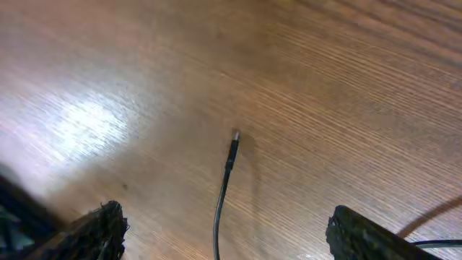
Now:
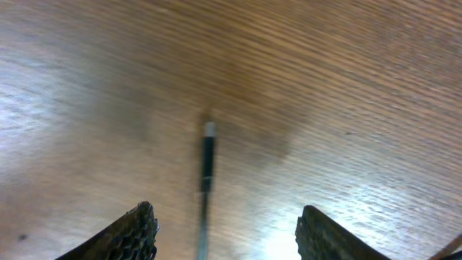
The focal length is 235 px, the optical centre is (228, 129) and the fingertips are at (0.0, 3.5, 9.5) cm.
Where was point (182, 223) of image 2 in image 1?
[213, 193]
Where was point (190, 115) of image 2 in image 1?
[227, 129]
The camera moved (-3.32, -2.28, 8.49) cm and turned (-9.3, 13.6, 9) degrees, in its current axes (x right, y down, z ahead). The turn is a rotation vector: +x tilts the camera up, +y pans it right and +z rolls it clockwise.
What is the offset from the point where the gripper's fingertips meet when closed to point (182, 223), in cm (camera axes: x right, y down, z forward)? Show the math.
In image 1: (213, 193)
Lens distortion: small
With the camera's turn undone = (213, 193) rotated by (9.3, -13.6, -9) degrees = (164, 161)
Disparity in y = 161 - 223 = -62 px
Pixels from centre = 161 - 129 = 32 px
Depth = (focal length * move down - pixels from centre * move ahead) / disparity = (235 * (-2.28) - 32 * 8.49) / (-62) = (-535.8 - 271.68) / (-62) = -807.48 / (-62) = 13.0 cm
Right of the camera = (x - centre x) * depth / focal length = (182 - 228) * 13.0 / 235 = -2.5 cm
Down from the camera = (y - centre y) * depth / focal length = (223 - 129) * 13.0 / 235 = 5.2 cm
Offset = (right, down, depth) - fingertips = (-2.5, 5.2, 13.0) - (0.0, 3.5, 9.5) = (-2.5, 1.7, 3.5) cm
Between the fingers? no
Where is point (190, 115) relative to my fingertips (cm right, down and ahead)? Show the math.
In image 1: (227, 129)
Lens distortion: small, but the parallax is too slight for a reliable depth
Depth by eye ≈ 11.3 cm
Right of the camera = (x - centre x) * depth / focal length = (190 - 228) * 11.3 / 235 = -1.8 cm
Down from the camera = (y - centre y) * depth / focal length = (115 - 129) * 11.3 / 235 = -0.7 cm
Offset = (right, down, depth) - fingertips = (-1.8, -0.7, 11.3) - (0.0, 3.5, 9.5) = (-1.8, -4.2, 1.8) cm
Between the fingers? no
